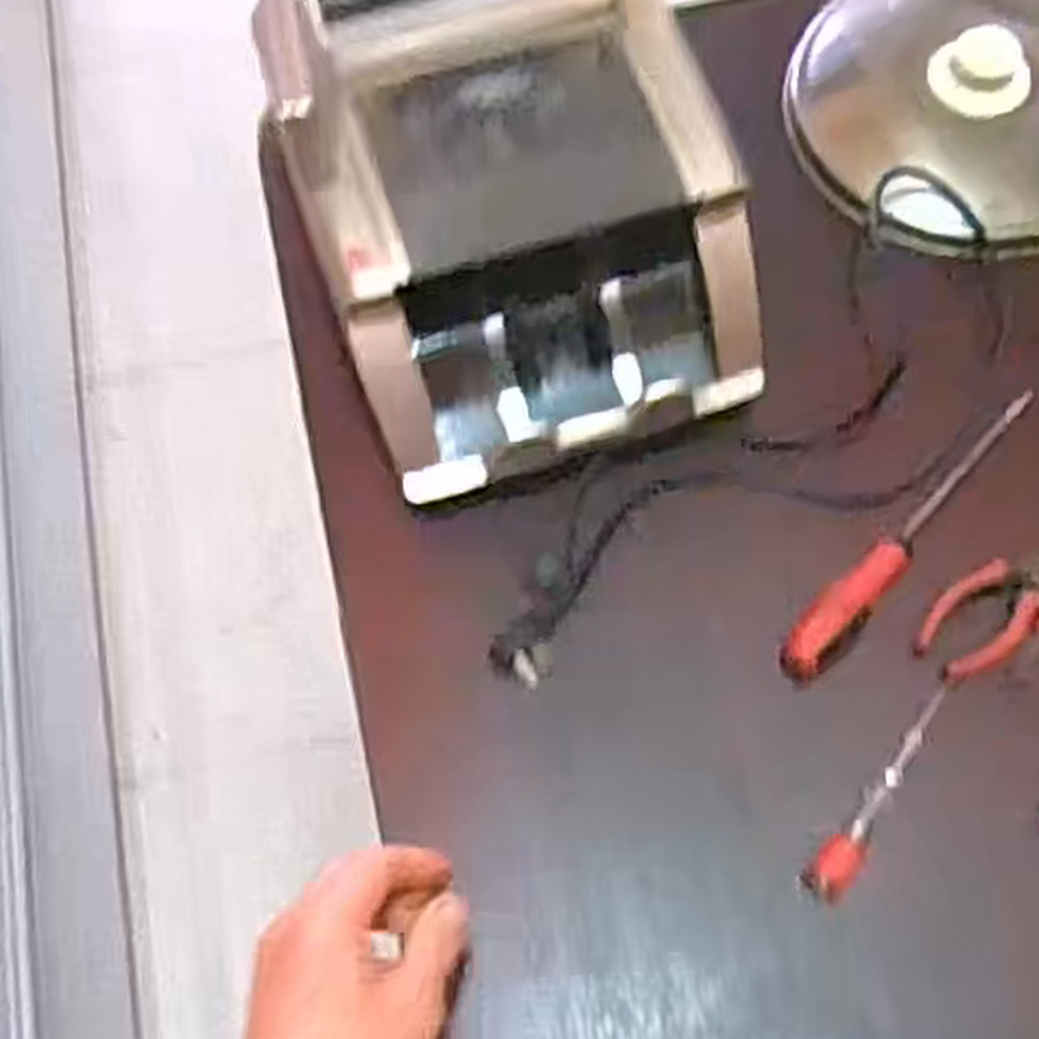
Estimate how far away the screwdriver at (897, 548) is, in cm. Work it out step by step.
Edges: (1031, 389), (784, 672)
Physical size across the line of sight: about 23.2 cm
Size in pixels = sqrt((1031 - 784)^2 + (672 - 389)^2) = 376 px
Focal length: about 1220 px
Depth = focal length * physical size / size in pixels = 1220 * 23.2 / 376 = 75.3 cm
